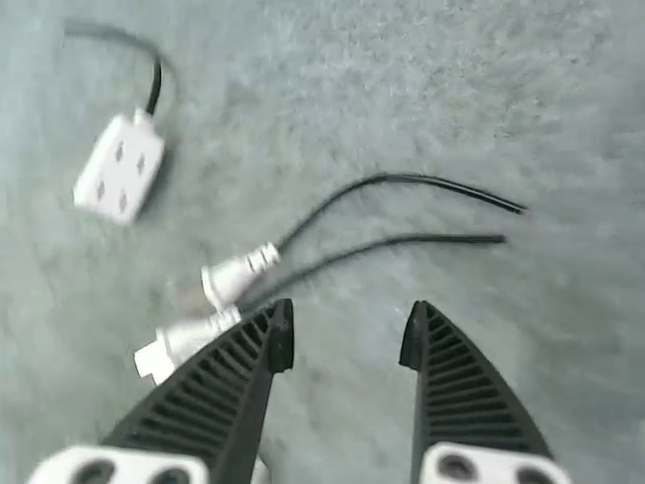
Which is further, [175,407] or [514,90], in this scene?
[514,90]

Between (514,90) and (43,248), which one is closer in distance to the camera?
(514,90)

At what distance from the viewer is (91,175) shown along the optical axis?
266 millimetres

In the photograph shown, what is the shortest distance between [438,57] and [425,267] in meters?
0.121

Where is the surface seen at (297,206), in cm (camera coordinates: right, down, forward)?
(-1.2, -1.8, 26.3)

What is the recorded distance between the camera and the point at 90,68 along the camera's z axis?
0.377 meters

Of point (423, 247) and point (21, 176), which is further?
point (21, 176)

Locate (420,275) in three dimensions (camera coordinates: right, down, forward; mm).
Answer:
(50, 19, 222)

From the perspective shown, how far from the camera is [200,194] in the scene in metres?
0.295

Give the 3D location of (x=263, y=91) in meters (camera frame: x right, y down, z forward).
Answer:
(-0.036, -0.096, 0.301)

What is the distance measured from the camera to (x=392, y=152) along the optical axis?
25.0cm

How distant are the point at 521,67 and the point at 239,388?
8.63 inches

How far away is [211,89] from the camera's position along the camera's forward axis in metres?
0.320

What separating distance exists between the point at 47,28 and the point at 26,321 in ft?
0.884

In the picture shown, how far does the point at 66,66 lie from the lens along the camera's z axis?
1.280ft

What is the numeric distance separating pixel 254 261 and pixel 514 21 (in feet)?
0.621

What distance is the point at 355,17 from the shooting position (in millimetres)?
291

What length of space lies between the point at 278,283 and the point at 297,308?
1.8 cm

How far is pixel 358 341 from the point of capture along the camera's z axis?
22.4 cm

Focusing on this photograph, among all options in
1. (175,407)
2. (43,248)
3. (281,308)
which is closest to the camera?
(175,407)

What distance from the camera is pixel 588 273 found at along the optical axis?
195 millimetres

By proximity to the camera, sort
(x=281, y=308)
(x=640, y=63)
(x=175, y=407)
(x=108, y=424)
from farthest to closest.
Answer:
(x=108, y=424) > (x=640, y=63) > (x=281, y=308) > (x=175, y=407)

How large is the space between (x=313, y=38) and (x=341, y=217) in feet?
0.423
